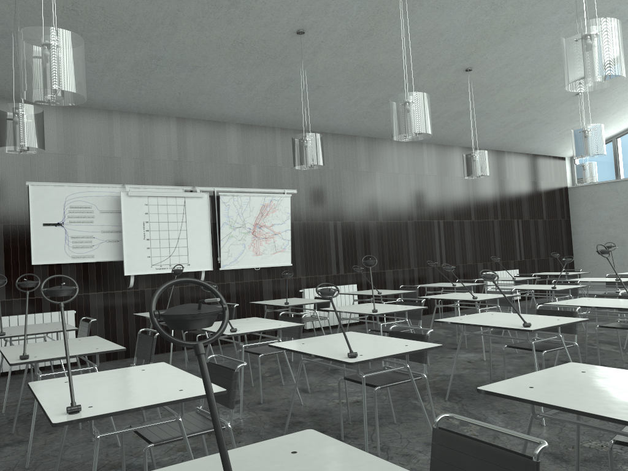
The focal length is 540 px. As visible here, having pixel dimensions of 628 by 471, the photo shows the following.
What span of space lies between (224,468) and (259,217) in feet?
23.7

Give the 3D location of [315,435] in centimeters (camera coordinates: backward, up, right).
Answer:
(-175, -64, 0)

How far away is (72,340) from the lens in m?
4.24

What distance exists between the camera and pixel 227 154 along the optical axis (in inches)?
316

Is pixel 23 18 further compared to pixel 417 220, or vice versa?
pixel 417 220

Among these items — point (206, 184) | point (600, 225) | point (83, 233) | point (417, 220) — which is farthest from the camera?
point (600, 225)

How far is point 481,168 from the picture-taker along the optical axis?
307 inches

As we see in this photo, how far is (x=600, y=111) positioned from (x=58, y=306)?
403 inches

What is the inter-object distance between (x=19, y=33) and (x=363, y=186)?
6.76 m

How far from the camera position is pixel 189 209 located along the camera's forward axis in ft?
24.2

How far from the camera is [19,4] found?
5197 millimetres

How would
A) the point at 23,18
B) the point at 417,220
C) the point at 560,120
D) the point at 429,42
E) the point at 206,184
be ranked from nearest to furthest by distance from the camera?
the point at 23,18
the point at 429,42
the point at 206,184
the point at 417,220
the point at 560,120

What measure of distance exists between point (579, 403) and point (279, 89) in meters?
6.35

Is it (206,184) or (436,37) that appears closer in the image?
(436,37)

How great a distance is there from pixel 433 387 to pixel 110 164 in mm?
4899

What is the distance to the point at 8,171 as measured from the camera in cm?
641

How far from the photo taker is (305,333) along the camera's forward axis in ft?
28.0

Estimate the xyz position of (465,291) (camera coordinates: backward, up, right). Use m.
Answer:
(-8.43, -0.86, 2.34)

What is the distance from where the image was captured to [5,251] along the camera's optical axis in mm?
6323

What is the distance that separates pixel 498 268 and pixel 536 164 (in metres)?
2.81

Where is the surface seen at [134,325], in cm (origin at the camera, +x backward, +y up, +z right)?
(-710, -117, -235)

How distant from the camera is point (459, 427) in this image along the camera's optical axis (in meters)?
3.75

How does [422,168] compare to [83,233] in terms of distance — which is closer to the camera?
[83,233]
